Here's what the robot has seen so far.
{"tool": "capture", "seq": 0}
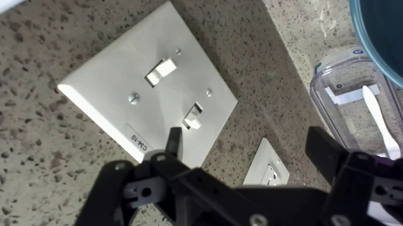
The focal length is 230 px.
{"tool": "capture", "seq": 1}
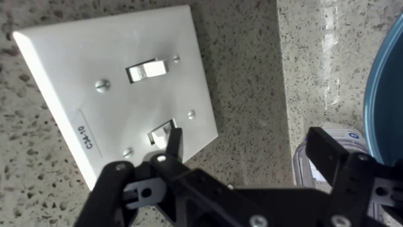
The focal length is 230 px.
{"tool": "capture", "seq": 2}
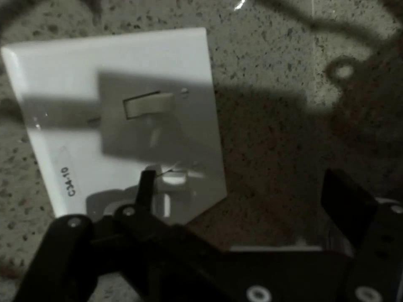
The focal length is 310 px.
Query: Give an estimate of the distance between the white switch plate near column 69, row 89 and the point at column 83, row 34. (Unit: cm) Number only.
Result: 2.6
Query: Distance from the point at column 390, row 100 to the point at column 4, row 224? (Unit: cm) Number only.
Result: 29.4
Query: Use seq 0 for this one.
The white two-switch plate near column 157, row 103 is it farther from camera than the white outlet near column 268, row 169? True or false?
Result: false
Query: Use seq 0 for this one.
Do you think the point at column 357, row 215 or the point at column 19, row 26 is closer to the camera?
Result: point at column 357, row 215
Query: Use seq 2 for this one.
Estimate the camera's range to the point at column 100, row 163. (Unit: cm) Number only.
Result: 14.4
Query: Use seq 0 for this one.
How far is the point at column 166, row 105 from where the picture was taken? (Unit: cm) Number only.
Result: 17.7
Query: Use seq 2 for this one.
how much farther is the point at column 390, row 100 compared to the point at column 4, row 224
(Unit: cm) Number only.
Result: 15.3
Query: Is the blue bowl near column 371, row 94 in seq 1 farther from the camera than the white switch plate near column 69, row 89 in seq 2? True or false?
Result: true
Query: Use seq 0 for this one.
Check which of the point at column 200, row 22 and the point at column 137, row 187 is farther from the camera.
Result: point at column 200, row 22
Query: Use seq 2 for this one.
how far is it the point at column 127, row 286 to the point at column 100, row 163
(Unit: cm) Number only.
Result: 7.5
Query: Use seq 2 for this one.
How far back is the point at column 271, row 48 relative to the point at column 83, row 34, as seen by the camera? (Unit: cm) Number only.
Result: 11.4
